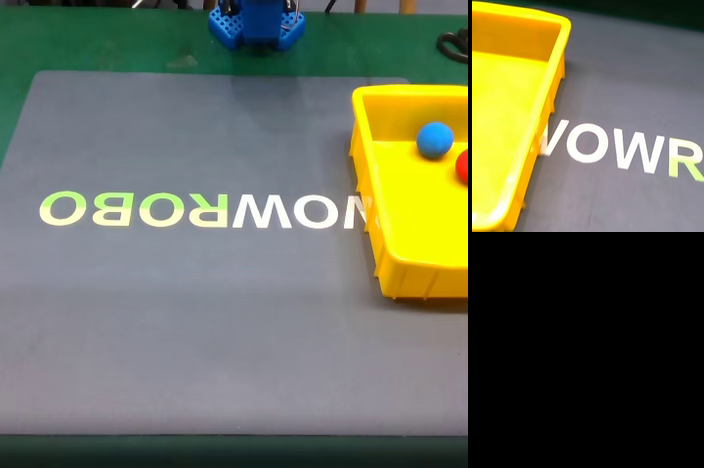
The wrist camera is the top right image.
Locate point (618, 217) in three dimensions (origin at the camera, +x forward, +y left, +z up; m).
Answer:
(0.206, -0.028, -0.092)

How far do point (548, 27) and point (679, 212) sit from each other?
228 millimetres

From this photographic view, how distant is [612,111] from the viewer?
0.896 ft

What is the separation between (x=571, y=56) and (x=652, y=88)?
0.384 feet

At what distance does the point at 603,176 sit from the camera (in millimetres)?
230

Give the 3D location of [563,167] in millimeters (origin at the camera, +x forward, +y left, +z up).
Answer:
(236, 25, -53)

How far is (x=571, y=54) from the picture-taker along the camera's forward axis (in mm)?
327

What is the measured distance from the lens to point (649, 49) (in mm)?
338

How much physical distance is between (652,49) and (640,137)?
152 millimetres

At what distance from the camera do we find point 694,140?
251mm

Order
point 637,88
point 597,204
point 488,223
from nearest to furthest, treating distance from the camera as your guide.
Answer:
1. point 488,223
2. point 597,204
3. point 637,88

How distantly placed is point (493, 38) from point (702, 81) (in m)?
0.26

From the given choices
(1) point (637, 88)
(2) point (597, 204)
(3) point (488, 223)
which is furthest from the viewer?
(1) point (637, 88)

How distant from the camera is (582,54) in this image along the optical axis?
328 millimetres

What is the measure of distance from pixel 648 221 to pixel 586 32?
0.27 meters

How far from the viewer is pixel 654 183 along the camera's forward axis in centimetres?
22.5

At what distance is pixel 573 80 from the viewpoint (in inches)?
11.85

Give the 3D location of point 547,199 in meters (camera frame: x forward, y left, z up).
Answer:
(0.218, 0.038, -0.078)

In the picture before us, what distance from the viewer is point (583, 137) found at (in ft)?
0.84

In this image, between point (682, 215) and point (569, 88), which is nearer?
point (682, 215)

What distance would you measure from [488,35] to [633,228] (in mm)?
253

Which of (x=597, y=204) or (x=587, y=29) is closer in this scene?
(x=597, y=204)

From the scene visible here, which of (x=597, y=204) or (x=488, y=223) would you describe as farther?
(x=597, y=204)
